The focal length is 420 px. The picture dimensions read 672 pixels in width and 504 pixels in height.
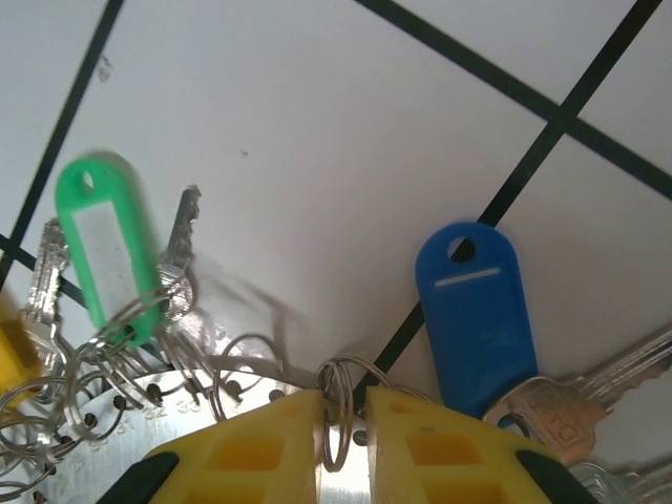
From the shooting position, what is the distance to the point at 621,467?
0.095 metres

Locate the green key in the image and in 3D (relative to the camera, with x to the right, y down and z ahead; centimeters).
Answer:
[100,247], at (-6.1, -0.2, 10.6)

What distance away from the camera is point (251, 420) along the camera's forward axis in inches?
2.94

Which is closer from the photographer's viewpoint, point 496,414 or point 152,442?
point 496,414

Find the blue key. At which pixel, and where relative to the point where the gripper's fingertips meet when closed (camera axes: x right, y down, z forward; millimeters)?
(470, 305), offset (28, -24, -1)

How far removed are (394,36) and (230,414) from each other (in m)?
0.099

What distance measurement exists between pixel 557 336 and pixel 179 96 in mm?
103

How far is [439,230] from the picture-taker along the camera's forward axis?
0.092 meters

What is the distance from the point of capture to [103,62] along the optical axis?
0.099 m

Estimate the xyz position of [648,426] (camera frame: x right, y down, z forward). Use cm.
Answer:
(7.0, 3.8, 9.2)

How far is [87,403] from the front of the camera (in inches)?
4.53

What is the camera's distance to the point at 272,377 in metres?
0.106

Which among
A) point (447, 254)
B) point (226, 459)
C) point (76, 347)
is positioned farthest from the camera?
point (76, 347)

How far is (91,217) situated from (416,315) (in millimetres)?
84

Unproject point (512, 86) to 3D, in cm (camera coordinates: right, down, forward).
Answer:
(3.7, -3.5, 8.5)

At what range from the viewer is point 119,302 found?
4.25 inches

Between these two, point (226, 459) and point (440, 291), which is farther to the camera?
point (440, 291)

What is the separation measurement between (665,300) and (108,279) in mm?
131

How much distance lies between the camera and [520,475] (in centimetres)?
5.7
